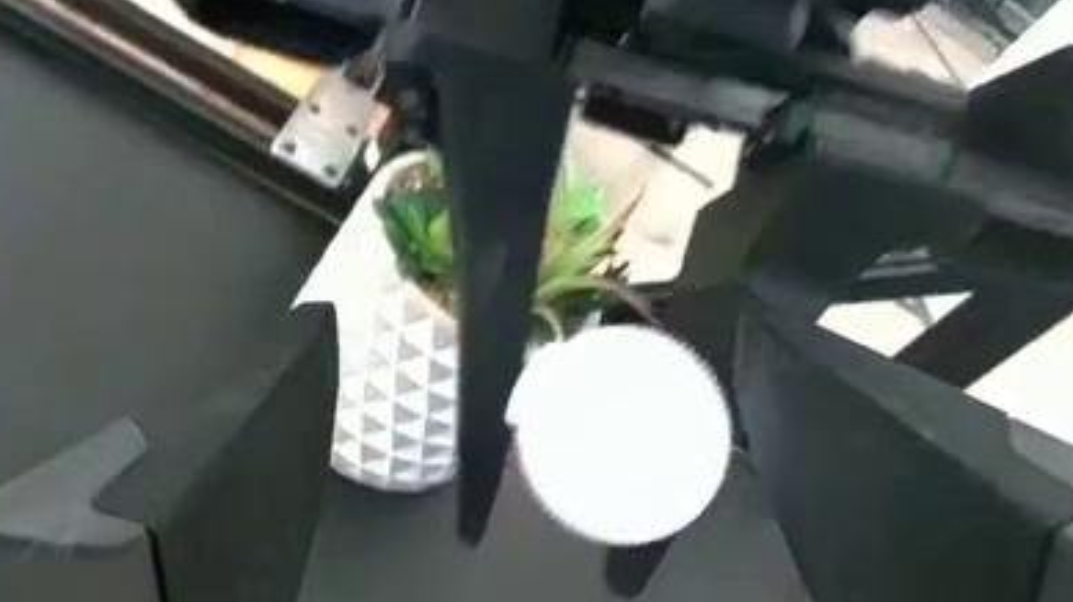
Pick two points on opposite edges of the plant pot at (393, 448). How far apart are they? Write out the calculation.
True size ~ 14.9 cm
Opposite edges: (361, 196), (409, 490)
Size in the image = sqrt((409 - 361)**2 + (490 - 196)**2) = 298 px
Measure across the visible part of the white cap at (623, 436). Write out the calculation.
True size ~ 2.6 cm
Opposite edges: (596, 328), (650, 543)
Size in the image = sqrt((650 - 596)**2 + (543 - 328)**2) = 222 px
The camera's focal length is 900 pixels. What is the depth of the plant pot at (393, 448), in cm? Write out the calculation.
Distance = focal length * true size / size in the image = 900 * 14.9 / 298 = 45.0 cm
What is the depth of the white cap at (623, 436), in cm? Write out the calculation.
Distance = focal length * true size / size in the image = 900 * 2.6 / 222 = 10.5 cm
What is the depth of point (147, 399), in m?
0.42
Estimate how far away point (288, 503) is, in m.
0.09
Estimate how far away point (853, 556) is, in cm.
8.0
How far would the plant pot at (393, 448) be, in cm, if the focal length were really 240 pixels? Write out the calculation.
Distance = focal length * true size / size in the image = 240 * 14.9 / 298 = 12.0 cm
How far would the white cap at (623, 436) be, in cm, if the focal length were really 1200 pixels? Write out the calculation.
Distance = focal length * true size / size in the image = 1200 * 2.6 / 222 = 14.1 cm
